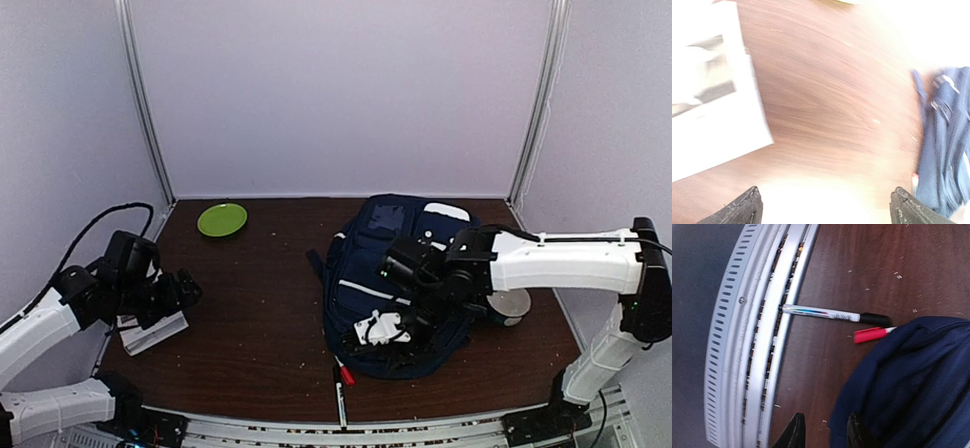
**Question:** I'd like the distance from the camera to the black cap @ column 875, row 320.
(1) 12.8 cm
(2) 26.9 cm
(3) 8.8 cm
(4) 18.6 cm
**Answer:** 4

**Question:** Which is closest to the camera between the bag @ column 914, row 387 and the red marker @ column 870, row 334?
(1) the bag
(2) the red marker
**Answer:** 1

**Question:** Please report the distance between the lens and pixel column 783, row 274.
(1) 20.0 cm
(2) 10.4 cm
**Answer:** 1

**Question:** For this image, is the metal rail @ column 755, row 340 less than 13 cm away from the camera?
(1) Yes
(2) No
**Answer:** 2

